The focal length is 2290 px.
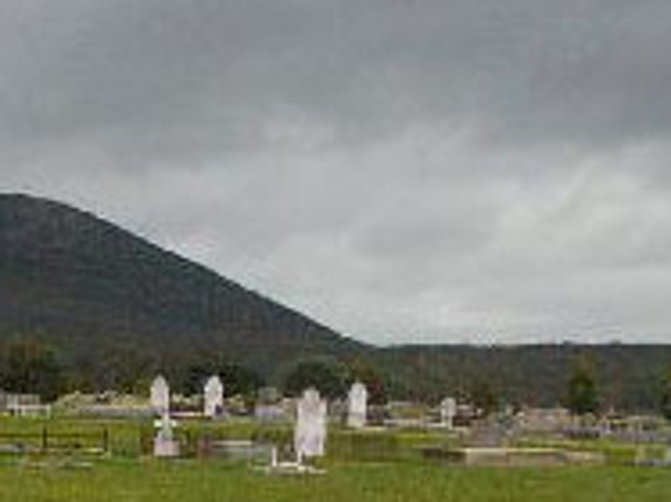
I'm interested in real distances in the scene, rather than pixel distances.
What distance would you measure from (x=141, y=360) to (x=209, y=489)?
38.9 meters

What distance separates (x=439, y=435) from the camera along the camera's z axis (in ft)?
119

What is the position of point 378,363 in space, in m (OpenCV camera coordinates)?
(1.21, 3.28, 67.48)

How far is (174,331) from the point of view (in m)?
67.2

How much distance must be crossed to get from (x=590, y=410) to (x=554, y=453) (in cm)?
1920

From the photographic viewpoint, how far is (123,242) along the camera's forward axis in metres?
67.5

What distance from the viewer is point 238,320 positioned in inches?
2733

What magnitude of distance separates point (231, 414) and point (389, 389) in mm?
13237

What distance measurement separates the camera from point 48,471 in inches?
892

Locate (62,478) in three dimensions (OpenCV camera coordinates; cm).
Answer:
(-254, 215, 2143)

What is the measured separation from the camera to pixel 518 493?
21.2 m

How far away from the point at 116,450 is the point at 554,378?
37.6m

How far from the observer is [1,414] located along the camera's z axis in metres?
42.0

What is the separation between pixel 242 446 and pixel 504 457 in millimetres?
3060

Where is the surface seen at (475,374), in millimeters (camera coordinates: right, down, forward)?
(3827, 3451, 65243)

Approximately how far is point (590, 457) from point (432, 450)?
1909 mm

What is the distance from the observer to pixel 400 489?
69.5ft

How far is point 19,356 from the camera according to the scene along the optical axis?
48.3 metres
